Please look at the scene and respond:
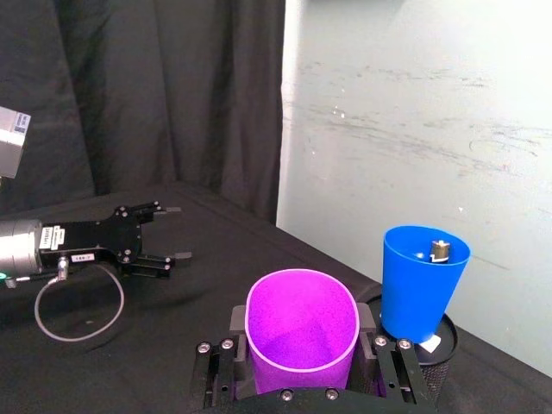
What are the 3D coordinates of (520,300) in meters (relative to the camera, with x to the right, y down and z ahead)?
(0.469, 0.178, 0.643)

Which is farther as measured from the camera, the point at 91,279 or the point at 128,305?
the point at 91,279

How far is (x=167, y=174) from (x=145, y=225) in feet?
0.828

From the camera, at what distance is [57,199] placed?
0.734m

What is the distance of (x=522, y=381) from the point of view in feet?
1.184

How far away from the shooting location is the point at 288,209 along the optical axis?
1.082m

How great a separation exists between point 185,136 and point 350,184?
0.437m

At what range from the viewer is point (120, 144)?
78.1 centimetres

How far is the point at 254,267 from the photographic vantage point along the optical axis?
543 millimetres

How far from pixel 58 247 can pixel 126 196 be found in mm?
463

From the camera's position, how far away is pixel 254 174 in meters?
0.986

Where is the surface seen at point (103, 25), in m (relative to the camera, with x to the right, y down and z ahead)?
(-0.342, -0.363, 0.670)

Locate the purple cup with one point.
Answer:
(302, 331)

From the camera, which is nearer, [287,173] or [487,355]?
[487,355]

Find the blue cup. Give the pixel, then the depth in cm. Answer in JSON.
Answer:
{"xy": [424, 279], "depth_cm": 23.9}

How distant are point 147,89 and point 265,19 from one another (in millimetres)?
337

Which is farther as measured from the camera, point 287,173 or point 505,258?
point 287,173

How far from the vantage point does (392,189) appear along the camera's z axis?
789 millimetres

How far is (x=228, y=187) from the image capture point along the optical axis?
0.983m
